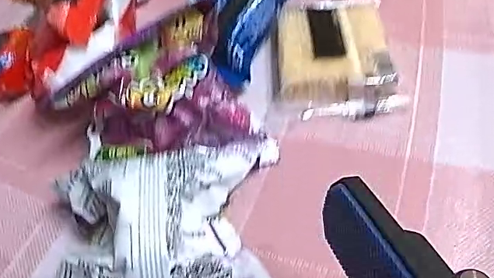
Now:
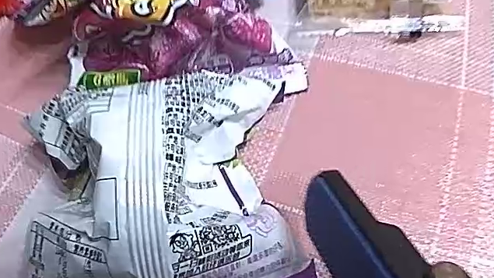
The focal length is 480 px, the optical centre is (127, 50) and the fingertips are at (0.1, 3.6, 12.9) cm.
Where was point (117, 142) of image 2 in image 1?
[131, 199]
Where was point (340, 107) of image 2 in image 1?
[304, 174]
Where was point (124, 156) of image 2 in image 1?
[136, 209]
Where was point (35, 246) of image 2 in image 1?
out of view
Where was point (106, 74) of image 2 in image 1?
[118, 148]
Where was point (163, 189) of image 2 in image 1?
[165, 234]
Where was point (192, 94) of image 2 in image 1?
[187, 164]
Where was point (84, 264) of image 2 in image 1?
out of view
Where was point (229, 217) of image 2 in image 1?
[214, 257]
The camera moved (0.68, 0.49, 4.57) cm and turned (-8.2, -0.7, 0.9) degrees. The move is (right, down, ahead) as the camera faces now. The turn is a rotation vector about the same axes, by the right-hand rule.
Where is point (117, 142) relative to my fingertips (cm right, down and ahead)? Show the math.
In image 1: (131, 199)
Lens distortion: too large to triangulate
Depth ≈ 12.0 cm
Right of the camera = (x - centre x) × depth / focal length = (117 - 127) × 12.0 / 480 = -0.2 cm
Down from the camera = (y - centre y) × depth / focal length = (142 - 50) × 12.0 / 480 = 2.3 cm
Offset = (right, down, depth) - fingertips = (-0.2, 2.3, 12.0) - (0.1, 3.6, 12.9) = (-0.3, -1.3, -0.9) cm
Would closing now pinch that exact spot? maybe
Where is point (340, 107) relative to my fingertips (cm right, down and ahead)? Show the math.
In image 1: (304, 174)
Lens distortion: large, but it mostly cancels out here
Without the rotation = (304, 174) rotated by (8.2, 0.7, -0.9) degrees = (307, 101)
Shift in x = 307 - 340 = -33 px
Pixels from centre = 307 - 127 = 180 px
Depth = (focal length × move right - pixels from centre × move ahead) / shift = (480 × 0.68 - 180 × 4.57) / (-33) = (326.4 - 822.6) / (-33) = -496.2 / (-33) = 15.0 cm
Right of the camera ≈ 7.2 cm
Down from the camera ≈ 1.9 cm
Offset = (right, down, depth) - fingertips = (7.2, 1.9, 15.0) - (0.1, 3.6, 12.9) = (7.1, -1.7, 2.1) cm
Would closing now pinch that exact spot? no
